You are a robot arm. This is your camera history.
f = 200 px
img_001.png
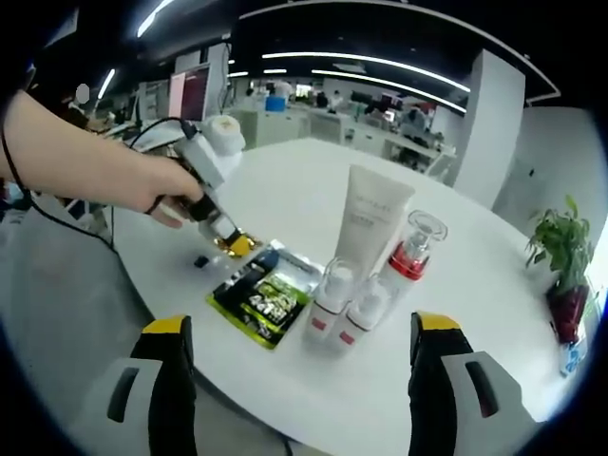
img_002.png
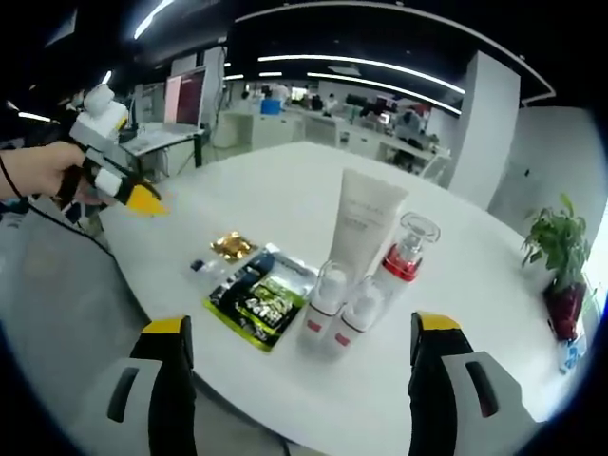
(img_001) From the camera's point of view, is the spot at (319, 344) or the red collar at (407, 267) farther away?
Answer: The spot at (319, 344).
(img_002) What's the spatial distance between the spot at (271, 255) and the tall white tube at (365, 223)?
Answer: 0.2 m.
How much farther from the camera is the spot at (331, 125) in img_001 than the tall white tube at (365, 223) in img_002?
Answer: 1.7 m.
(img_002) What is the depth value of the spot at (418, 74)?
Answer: 2.8 m.
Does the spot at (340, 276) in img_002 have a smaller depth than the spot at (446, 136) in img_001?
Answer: Yep.
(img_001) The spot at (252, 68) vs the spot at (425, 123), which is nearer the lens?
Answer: The spot at (425, 123).
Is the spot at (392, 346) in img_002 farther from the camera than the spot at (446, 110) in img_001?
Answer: Nope.
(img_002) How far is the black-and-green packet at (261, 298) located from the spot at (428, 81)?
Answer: 5.0 m.
